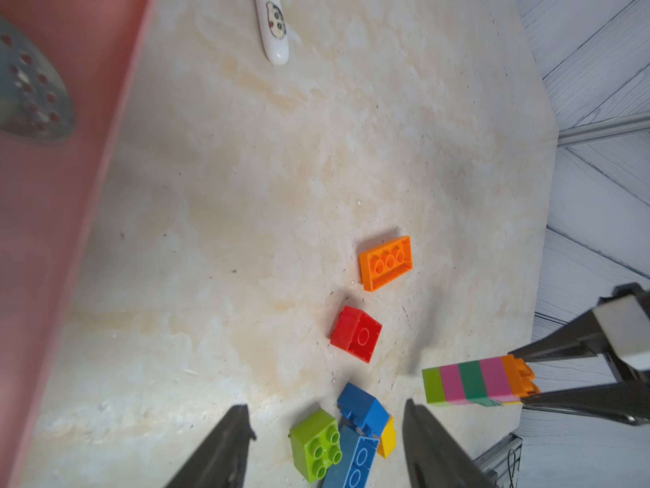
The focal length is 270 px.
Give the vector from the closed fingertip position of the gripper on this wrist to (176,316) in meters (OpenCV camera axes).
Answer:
(-0.079, -0.019, 0.051)

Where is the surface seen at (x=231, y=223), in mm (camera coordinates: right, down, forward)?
(-56, -11, 163)

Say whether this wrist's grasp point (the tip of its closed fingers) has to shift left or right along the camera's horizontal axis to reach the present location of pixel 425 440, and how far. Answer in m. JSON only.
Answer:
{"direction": "right", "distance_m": 0.029}

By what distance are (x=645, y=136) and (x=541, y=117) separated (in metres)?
0.255

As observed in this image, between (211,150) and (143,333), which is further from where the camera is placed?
(211,150)

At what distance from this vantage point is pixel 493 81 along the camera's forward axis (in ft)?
1.368

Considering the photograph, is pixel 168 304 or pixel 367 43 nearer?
pixel 168 304

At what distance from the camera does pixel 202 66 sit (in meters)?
0.150

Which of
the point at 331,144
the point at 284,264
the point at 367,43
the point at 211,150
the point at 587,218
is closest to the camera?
the point at 211,150

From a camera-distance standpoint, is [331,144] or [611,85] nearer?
[331,144]

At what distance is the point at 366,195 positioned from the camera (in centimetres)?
24.1

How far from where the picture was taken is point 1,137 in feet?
0.332

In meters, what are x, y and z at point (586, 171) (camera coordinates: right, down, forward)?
(0.630, -0.163, 0.680)

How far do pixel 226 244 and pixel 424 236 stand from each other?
0.224m

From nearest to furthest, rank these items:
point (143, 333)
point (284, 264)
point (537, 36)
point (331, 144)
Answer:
point (143, 333)
point (284, 264)
point (331, 144)
point (537, 36)

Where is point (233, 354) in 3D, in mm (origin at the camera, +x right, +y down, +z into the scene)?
(-57, 64, 165)

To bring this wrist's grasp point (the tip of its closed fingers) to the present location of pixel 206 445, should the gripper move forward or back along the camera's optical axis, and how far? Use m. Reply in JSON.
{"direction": "back", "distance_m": 0.024}

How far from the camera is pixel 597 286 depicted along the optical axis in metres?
0.630

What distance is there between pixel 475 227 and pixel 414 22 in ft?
0.830

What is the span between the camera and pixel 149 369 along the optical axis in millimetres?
136

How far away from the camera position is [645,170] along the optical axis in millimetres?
623

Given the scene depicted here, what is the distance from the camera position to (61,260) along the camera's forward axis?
0.112 meters

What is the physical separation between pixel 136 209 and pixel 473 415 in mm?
523

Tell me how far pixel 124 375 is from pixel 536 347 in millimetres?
301

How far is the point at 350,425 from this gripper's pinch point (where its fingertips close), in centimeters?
16.9

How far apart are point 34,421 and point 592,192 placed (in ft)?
3.141

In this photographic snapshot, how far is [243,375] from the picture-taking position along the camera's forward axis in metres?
0.170
